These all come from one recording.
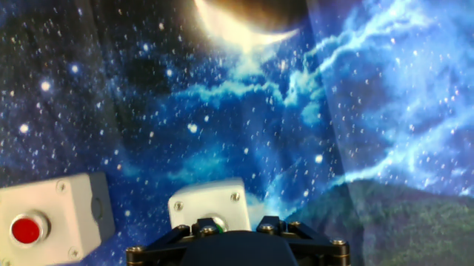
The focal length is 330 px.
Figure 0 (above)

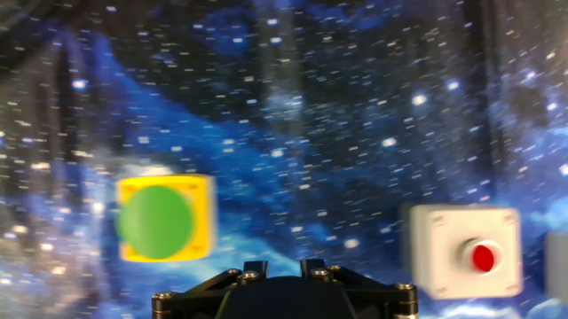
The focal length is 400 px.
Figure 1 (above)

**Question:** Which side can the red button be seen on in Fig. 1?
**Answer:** right

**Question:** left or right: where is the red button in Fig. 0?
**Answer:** left

